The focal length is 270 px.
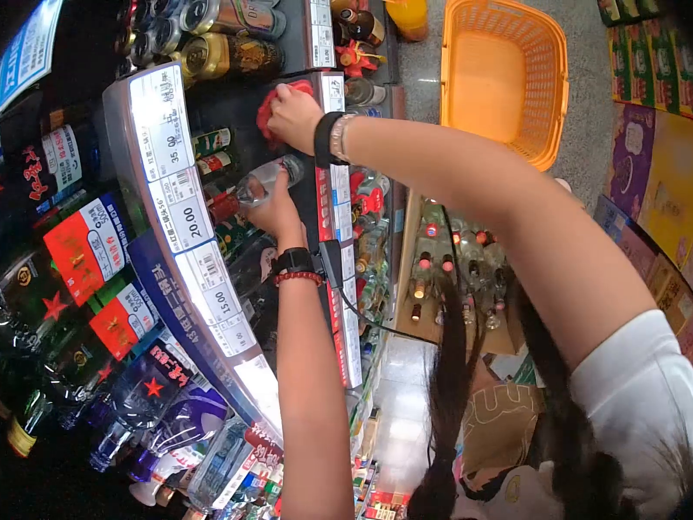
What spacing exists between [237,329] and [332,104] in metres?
0.364

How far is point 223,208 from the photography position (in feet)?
1.030

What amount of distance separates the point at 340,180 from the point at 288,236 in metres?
0.172

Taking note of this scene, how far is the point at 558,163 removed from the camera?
2.147ft

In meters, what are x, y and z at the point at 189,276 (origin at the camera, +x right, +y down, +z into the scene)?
(-0.131, 0.013, 0.193)

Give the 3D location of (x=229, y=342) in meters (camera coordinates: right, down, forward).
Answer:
(-0.118, 0.083, 0.241)

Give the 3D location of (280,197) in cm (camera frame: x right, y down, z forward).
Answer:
(-9.4, -9.0, 36.6)

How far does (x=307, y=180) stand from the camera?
0.460 meters

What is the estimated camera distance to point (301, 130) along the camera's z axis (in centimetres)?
28.7

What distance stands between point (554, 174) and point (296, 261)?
2.949 feet

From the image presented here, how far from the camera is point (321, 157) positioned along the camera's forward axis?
0.281 meters

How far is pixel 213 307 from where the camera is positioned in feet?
0.708

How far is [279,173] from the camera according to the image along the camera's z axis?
375 millimetres

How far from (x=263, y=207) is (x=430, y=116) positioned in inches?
25.98

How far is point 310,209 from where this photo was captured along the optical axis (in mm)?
468

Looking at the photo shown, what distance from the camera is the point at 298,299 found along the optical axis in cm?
31.0
